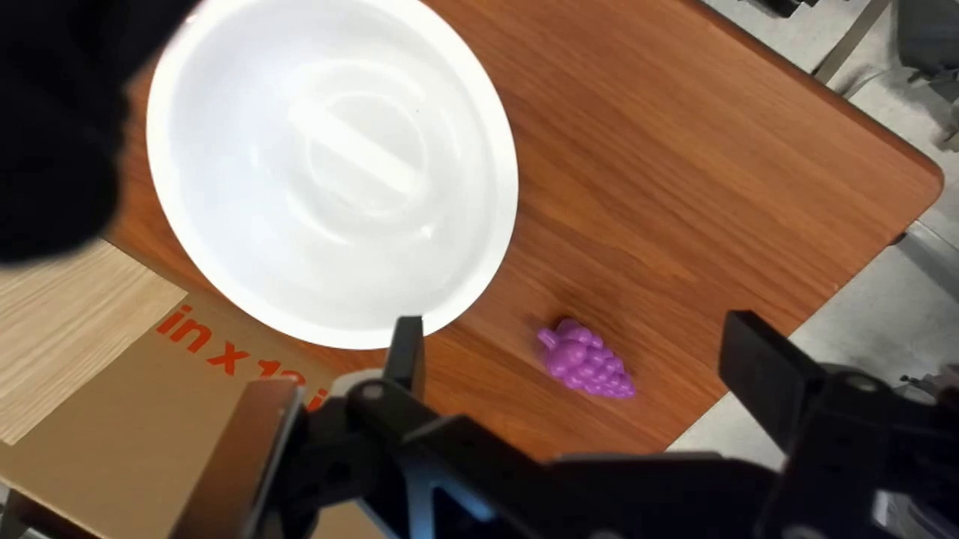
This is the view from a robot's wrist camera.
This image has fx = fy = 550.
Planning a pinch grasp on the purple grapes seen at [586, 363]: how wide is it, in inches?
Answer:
1.5in
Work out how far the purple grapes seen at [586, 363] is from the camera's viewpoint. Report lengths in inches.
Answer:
14.4in
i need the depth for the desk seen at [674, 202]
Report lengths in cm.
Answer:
33.9cm
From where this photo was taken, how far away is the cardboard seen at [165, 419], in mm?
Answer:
366mm
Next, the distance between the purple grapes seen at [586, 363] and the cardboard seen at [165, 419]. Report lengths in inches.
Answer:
11.1in
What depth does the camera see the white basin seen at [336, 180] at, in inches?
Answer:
14.5in
